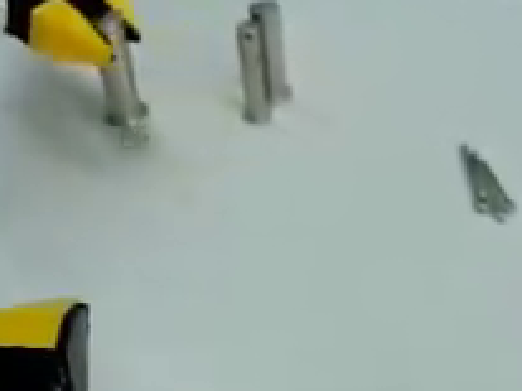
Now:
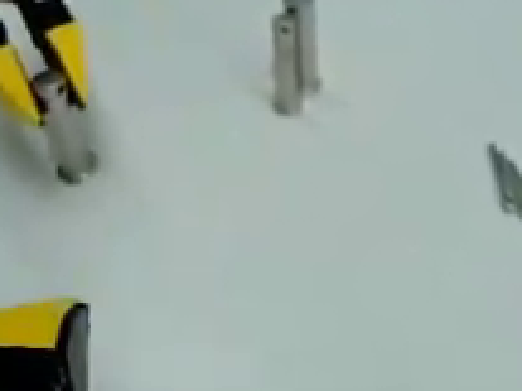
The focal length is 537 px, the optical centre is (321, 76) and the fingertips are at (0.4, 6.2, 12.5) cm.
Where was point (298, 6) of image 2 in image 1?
[263, 13]
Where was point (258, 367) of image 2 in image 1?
[234, 371]
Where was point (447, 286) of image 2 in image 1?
[423, 288]
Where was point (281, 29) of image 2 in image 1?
[245, 36]
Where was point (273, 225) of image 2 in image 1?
[244, 231]
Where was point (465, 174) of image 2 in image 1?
[440, 175]
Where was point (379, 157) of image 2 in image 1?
[351, 161]
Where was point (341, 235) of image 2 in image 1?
[313, 240]
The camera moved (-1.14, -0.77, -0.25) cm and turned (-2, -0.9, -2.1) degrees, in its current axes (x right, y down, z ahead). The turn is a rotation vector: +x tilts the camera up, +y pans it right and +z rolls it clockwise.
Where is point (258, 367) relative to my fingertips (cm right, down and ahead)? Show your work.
Same point in image 1: (234, 371)
Lens distortion: too large to triangulate
Estimated depth: about 18.8 cm
Right of the camera: about -2.5 cm
Down from the camera: about 11.4 cm
From the fingertips = (right, down, depth) - fingertips = (-2.5, 11.4, 18.8) - (0.4, 6.2, 12.5) = (-2.9, 5.2, 6.3) cm
Between the fingers? no
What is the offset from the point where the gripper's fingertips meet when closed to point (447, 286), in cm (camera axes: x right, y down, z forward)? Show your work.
Same point in image 1: (423, 288)
Lens distortion: too large to triangulate
Estimated depth: about 22.1 cm
Right of the camera: about 5.6 cm
Down from the camera: about 9.3 cm
From the fingertips = (right, down, depth) - fingertips = (5.6, 9.3, 22.1) - (0.4, 6.2, 12.5) = (5.2, 3.1, 9.6) cm
Between the fingers? no
